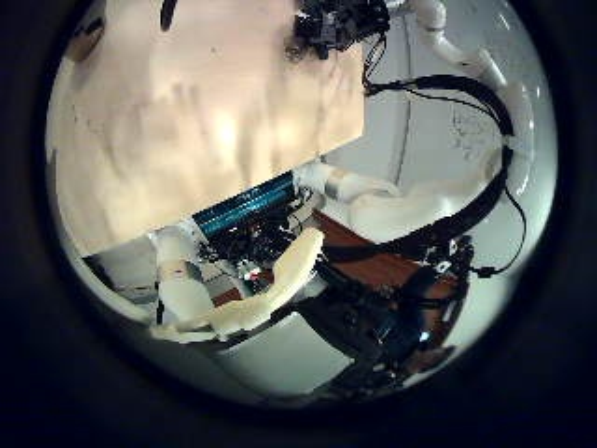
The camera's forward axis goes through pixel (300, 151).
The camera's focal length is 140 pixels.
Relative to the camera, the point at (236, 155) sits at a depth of 28.5 centimetres.
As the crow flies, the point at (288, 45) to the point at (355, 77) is 35.9 centimetres.
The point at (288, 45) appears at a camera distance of 29.8 centimetres.
